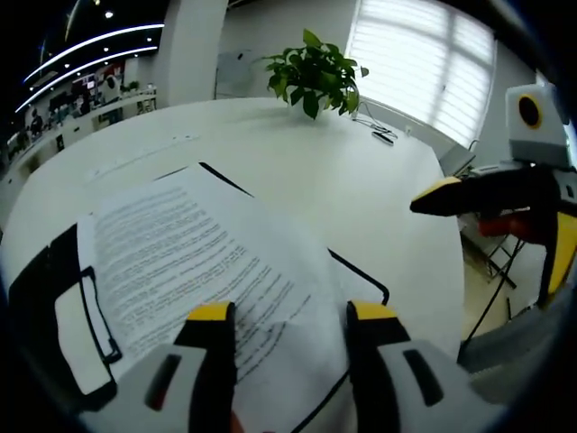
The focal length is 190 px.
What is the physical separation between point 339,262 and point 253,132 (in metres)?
0.40

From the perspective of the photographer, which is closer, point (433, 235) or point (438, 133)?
point (433, 235)

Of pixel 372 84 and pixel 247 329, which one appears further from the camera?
pixel 372 84

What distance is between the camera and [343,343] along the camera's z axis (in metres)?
0.11

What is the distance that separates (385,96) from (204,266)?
2362 millimetres

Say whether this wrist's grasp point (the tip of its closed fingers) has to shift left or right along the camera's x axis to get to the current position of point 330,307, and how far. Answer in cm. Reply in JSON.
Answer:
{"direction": "right", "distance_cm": 2.6}

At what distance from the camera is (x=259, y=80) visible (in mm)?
2275

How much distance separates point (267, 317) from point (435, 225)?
317 mm

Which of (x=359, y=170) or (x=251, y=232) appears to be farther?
(x=359, y=170)

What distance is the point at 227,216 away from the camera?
0.617 ft

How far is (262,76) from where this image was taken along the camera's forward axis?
2.21 m

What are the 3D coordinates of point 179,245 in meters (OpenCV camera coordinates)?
(-0.100, 0.026, 0.149)

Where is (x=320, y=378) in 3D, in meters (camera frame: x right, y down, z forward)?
(0.019, 0.102, 0.087)

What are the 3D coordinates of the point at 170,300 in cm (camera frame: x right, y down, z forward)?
(-8.8, 6.2, 11.0)

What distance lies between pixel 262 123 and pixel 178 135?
10.19 inches

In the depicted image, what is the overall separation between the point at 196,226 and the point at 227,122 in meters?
0.45

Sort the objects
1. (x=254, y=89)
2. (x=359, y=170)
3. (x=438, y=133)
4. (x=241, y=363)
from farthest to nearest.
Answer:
(x=254, y=89) → (x=438, y=133) → (x=359, y=170) → (x=241, y=363)

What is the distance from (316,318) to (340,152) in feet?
1.32

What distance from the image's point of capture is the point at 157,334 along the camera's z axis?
87 mm

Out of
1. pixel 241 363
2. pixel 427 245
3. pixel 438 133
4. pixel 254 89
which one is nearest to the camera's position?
pixel 241 363

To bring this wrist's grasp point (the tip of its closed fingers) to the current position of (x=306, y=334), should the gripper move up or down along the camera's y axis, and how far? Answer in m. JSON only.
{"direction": "down", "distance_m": 0.021}

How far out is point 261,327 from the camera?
111 mm

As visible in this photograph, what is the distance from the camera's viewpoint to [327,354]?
0.10 metres

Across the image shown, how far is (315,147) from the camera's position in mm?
419

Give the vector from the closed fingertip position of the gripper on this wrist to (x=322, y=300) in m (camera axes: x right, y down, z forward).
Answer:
(0.020, 0.005, 0.017)

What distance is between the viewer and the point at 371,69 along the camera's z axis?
1.55 metres

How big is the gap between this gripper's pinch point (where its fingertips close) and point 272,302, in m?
0.02
